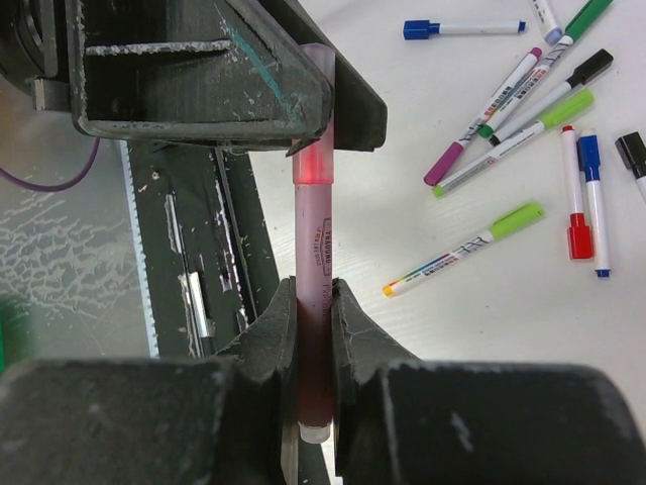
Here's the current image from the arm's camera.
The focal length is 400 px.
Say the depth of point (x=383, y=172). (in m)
Point (x=383, y=172) sits about 0.362 m away.

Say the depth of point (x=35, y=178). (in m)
Point (x=35, y=178) sits about 0.546 m away.

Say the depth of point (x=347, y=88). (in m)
Point (x=347, y=88) sits about 0.115 m away.

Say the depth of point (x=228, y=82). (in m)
Point (x=228, y=82) sits about 0.104 m away.

